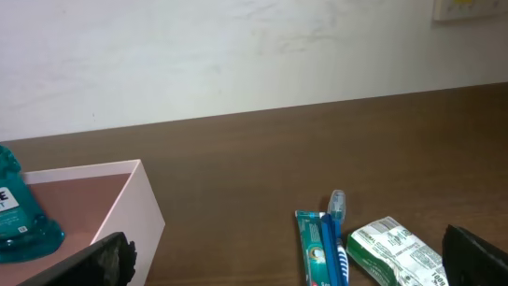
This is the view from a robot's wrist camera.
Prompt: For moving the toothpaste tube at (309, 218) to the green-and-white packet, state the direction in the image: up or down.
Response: down

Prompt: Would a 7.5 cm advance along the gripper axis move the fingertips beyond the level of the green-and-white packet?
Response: Nope

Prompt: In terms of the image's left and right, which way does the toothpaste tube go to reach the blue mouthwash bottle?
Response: left

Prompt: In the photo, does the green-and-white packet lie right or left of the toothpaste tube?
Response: right

